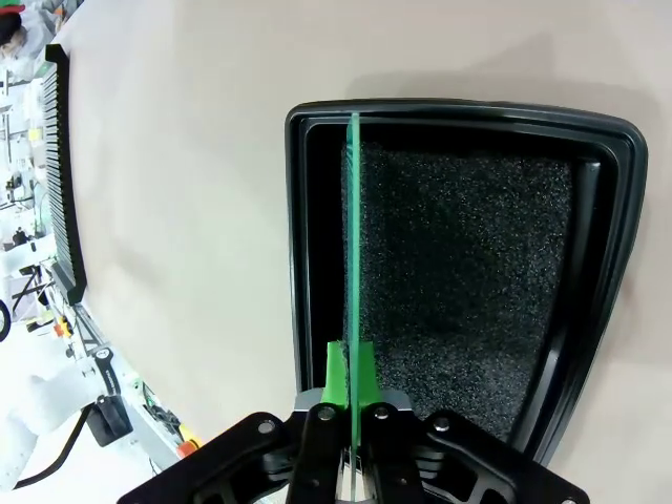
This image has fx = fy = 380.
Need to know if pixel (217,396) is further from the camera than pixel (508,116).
yes
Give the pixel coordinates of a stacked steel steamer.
stacked steel steamer not found
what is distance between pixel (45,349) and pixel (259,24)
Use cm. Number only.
489.8
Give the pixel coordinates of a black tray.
(604,263)
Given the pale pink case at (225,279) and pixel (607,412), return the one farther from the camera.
can't see any pale pink case
